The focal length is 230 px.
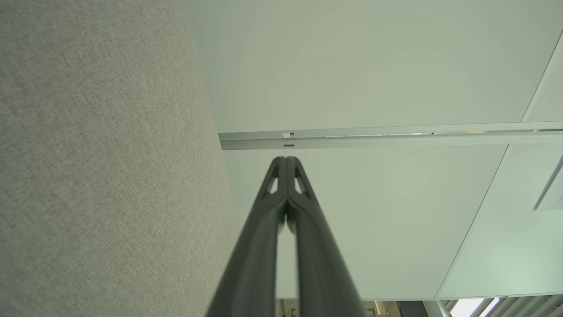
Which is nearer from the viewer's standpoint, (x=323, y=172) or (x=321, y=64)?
(x=321, y=64)

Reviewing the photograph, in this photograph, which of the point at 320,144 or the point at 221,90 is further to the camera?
the point at 320,144

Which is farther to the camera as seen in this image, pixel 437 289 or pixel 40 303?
pixel 437 289

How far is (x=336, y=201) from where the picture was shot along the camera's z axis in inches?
35.35

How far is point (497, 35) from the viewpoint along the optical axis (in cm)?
55.6

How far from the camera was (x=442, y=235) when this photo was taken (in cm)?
97.2

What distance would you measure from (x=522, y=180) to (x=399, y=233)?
0.472m

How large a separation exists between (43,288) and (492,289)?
5.586 ft

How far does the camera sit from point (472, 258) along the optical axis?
3.401 feet

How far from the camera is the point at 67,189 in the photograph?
0.137 m

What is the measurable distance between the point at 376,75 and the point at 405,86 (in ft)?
0.300

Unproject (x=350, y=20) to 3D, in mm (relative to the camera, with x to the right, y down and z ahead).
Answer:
(172, -345, 562)

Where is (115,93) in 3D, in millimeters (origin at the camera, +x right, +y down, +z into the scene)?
(-130, -51, 174)

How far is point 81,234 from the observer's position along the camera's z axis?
14.6 cm

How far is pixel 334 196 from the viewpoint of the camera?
88.6 cm

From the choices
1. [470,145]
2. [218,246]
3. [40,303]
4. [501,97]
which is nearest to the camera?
[40,303]

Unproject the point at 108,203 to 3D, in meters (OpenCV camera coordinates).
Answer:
(-0.129, 0.034, 0.168)

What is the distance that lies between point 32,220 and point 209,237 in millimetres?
254

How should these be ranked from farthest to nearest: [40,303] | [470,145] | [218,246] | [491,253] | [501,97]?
[491,253] > [470,145] > [501,97] > [218,246] > [40,303]

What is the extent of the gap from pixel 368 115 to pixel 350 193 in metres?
0.309

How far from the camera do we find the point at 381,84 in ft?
2.124

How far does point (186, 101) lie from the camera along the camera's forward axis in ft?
0.964

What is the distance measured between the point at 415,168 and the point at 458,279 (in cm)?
77.0
